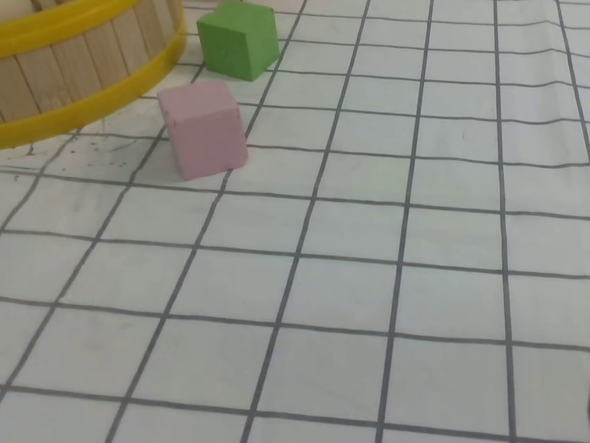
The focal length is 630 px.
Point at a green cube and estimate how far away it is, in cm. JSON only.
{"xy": [237, 30], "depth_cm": 38.7}
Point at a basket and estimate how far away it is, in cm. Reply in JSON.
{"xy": [33, 75], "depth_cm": 34.0}
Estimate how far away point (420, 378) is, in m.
0.254
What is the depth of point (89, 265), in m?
0.295
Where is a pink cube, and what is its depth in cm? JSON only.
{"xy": [200, 108], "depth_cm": 32.0}
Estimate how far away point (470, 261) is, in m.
0.298
